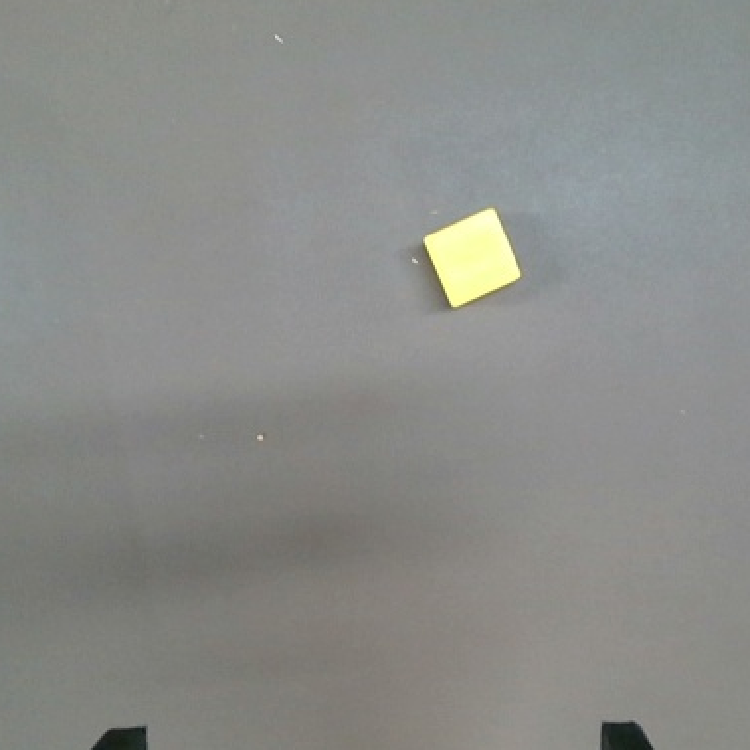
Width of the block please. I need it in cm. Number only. 4.8
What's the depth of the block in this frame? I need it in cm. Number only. 49.5
